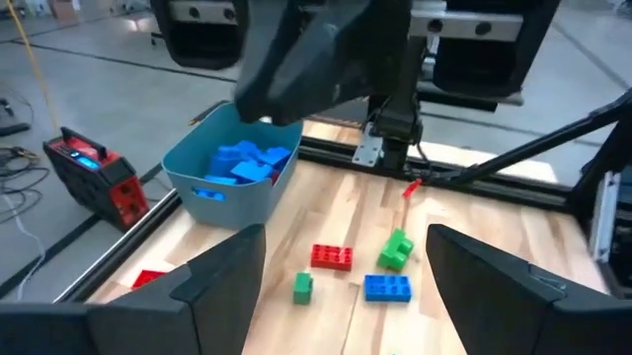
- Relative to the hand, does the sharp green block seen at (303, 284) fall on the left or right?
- Left.
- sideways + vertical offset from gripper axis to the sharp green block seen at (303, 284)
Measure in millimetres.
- Left 32 mm, down 232 mm.
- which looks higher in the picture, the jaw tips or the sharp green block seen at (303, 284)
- The jaw tips.
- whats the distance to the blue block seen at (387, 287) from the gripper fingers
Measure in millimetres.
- 379 mm.
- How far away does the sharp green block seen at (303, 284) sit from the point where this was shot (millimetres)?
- 443 mm.
